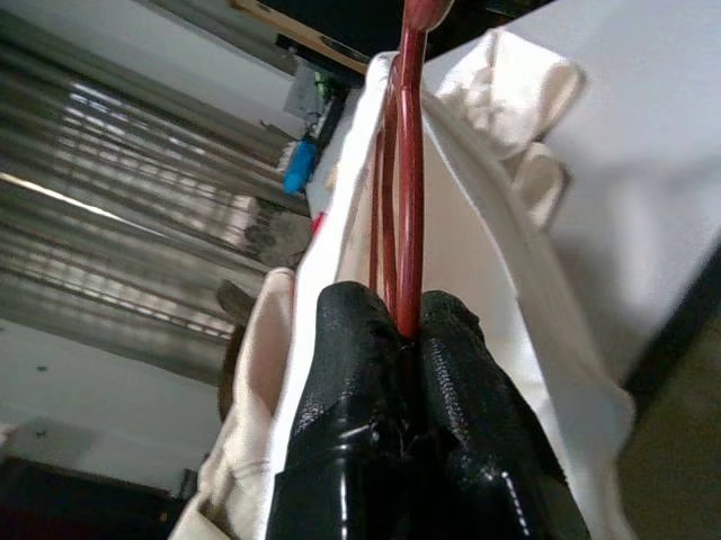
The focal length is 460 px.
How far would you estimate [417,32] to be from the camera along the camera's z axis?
88mm

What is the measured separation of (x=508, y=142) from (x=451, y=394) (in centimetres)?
21.7

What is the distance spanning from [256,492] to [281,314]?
0.507ft

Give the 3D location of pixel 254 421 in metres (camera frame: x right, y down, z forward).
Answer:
(-0.082, 0.117, 0.339)

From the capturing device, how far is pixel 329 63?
1.08m

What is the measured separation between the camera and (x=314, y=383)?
0.07 meters

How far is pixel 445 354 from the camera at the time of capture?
70 millimetres

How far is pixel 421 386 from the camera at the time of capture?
0.07 meters

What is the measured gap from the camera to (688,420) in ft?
0.44

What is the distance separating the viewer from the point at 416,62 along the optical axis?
0.09 meters

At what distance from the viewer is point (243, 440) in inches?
13.01

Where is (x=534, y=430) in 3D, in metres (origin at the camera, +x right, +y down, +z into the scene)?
(0.023, 0.022, 0.061)

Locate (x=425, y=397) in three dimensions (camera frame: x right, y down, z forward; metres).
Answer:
(0.009, 0.020, 0.067)

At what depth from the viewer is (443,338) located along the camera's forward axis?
0.07 meters

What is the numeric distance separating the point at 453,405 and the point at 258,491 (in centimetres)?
30.0
